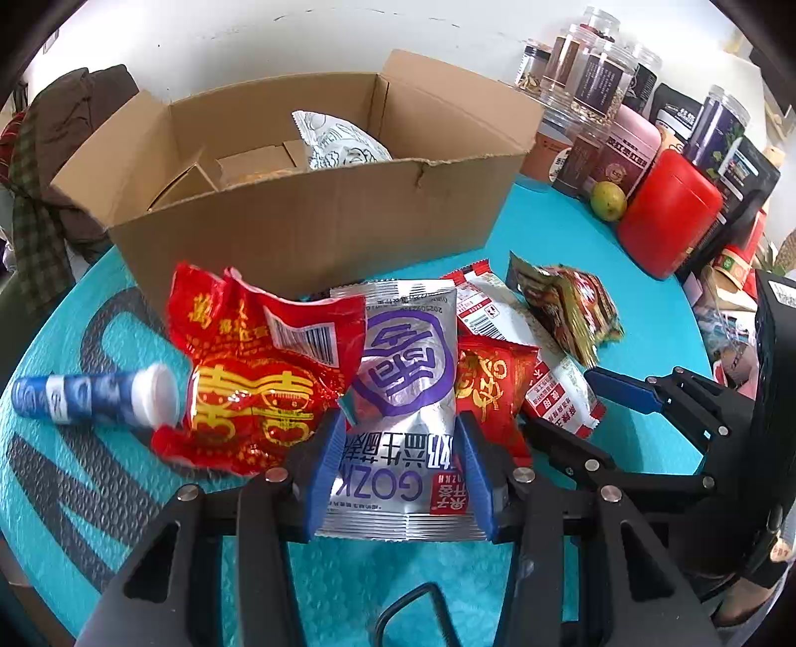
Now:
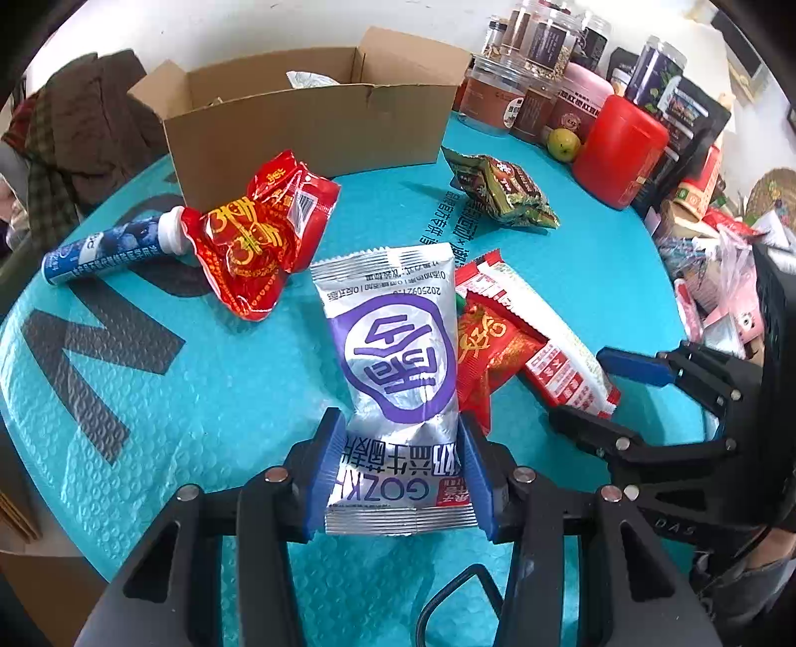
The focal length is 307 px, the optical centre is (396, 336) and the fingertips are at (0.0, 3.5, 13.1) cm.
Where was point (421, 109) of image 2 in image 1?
[480, 187]
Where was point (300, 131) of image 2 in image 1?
[322, 220]
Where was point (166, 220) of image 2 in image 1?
[141, 386]
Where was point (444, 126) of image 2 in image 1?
[502, 203]
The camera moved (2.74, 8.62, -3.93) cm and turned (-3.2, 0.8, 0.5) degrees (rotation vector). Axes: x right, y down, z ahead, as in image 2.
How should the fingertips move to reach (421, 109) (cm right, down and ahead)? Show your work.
In image 1: (480, 187)
Lens distortion: too large to triangulate
Estimated depth ≈ 19.9 cm
Right of the camera ≈ 2.0 cm
Down from the camera ≈ -18.6 cm
From the fingertips = (right, down, depth) - fingertips = (2.0, -18.6, 19.9) - (0.0, 3.5, 13.1) = (2.0, -22.1, 6.8) cm
If I closed now, would that point be between the fingertips? no
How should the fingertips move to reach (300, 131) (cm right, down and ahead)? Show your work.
In image 1: (322, 220)
Lens distortion: too large to triangulate
Estimated depth ≈ 17.2 cm
Right of the camera ≈ -6.8 cm
Down from the camera ≈ -14.5 cm
From the fingertips = (right, down, depth) - fingertips = (-6.8, -14.5, 17.2) - (0.0, 3.5, 13.1) = (-6.8, -18.0, 4.1) cm
If I closed now, would that point be between the fingertips? no
